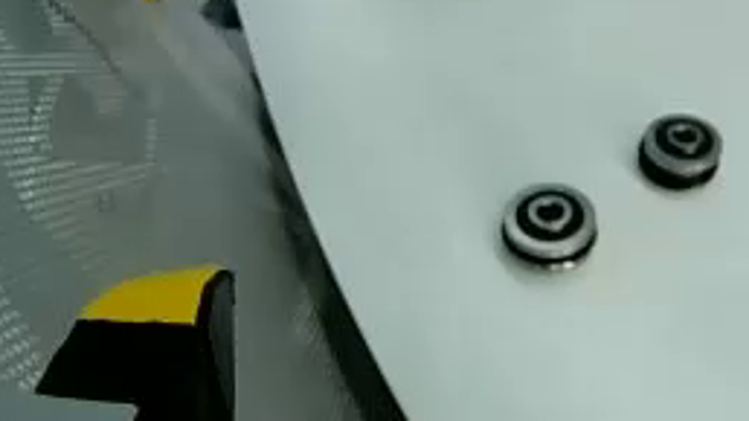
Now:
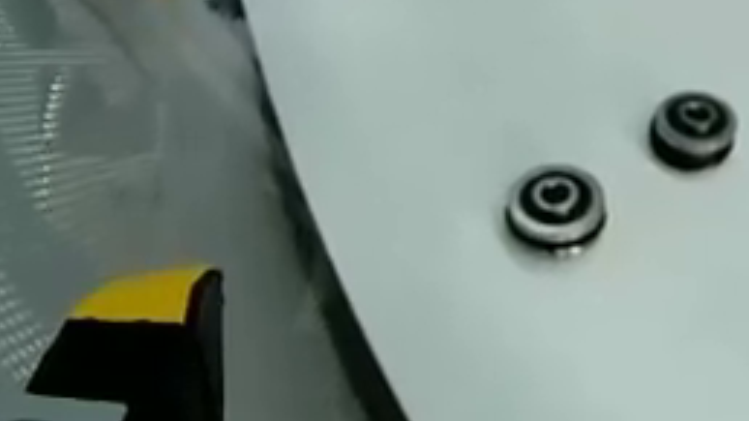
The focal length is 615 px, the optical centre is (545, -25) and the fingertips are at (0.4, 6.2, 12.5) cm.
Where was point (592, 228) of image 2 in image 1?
[584, 244]
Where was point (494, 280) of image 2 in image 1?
[490, 294]
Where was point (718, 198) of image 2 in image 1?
[705, 217]
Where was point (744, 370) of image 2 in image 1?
[732, 381]
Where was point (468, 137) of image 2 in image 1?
[459, 155]
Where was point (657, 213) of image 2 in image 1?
[646, 231]
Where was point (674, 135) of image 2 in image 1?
[663, 155]
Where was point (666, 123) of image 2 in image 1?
[654, 144]
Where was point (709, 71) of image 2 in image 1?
[696, 90]
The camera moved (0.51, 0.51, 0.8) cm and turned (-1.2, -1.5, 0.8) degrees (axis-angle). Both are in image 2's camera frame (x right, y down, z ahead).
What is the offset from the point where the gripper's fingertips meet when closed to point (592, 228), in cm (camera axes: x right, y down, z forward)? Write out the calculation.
Match in image 1: (584, 244)
Lens distortion: too large to triangulate
Estimated depth ≈ 24.0 cm
Right of the camera ≈ 1.9 cm
Down from the camera ≈ 10.5 cm
Offset = (right, down, depth) - fingertips = (1.9, 10.5, 24.0) - (0.4, 6.2, 12.5) = (1.5, 4.3, 11.5) cm
Between the fingers? no
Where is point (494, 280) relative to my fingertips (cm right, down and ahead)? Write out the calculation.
Match in image 1: (490, 294)
Lens distortion: too large to triangulate
Estimated depth ≈ 23.3 cm
Right of the camera ≈ -2.1 cm
Down from the camera ≈ 12.7 cm
Offset = (right, down, depth) - fingertips = (-2.1, 12.7, 23.3) - (0.4, 6.2, 12.5) = (-2.5, 6.5, 10.8) cm
Between the fingers? no
